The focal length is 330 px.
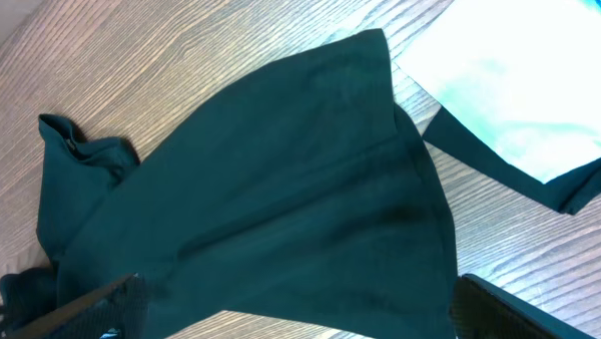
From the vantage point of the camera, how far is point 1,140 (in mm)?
475

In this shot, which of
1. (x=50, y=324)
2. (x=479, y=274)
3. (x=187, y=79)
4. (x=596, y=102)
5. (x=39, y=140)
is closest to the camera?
(x=50, y=324)

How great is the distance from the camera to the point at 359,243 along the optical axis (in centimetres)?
34.5

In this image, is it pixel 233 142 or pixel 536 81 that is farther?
pixel 233 142

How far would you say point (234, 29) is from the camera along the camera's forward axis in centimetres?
35.8

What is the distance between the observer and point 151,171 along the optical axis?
0.378m

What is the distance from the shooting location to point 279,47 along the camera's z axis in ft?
1.141

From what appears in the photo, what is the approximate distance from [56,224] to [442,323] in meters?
0.511

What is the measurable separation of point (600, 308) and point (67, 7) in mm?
679

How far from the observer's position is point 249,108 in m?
0.351

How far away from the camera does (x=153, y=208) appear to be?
1.282ft

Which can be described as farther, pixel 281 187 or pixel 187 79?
pixel 187 79

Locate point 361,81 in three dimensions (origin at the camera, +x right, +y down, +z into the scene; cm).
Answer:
(5.9, -8.5, 31.7)

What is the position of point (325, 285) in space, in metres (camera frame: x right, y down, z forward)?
(0.027, 0.129, 0.360)

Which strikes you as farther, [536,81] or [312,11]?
[312,11]

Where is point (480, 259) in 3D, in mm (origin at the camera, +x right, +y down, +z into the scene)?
(180, 90, 325)

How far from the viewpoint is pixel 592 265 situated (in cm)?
30.0

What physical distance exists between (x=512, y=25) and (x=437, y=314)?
286 mm

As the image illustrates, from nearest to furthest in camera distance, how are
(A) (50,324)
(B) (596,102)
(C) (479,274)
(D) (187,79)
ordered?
(A) (50,324), (B) (596,102), (C) (479,274), (D) (187,79)

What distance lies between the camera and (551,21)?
10.93 inches

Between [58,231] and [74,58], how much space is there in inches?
9.37

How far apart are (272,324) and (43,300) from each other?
12.29 inches

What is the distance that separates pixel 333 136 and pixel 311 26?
11.7 cm
